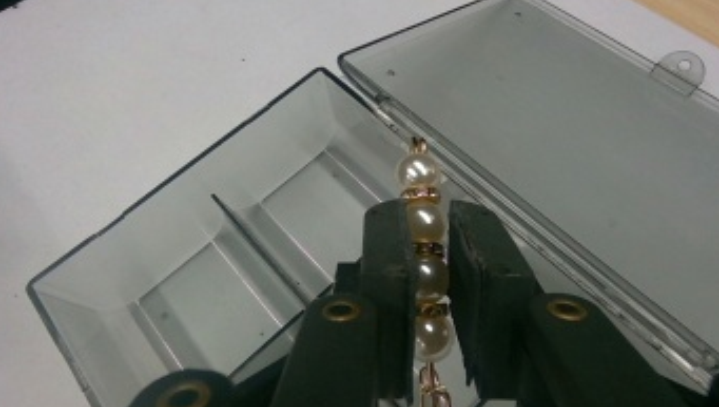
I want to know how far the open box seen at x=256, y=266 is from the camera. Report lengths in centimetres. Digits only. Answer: 18.6
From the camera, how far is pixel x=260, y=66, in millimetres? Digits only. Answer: 238
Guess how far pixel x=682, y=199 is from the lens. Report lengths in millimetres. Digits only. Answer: 173
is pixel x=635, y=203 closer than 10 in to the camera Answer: Yes.
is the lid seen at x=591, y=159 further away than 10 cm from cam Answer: Yes.
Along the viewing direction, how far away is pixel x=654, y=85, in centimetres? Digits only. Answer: 19.7
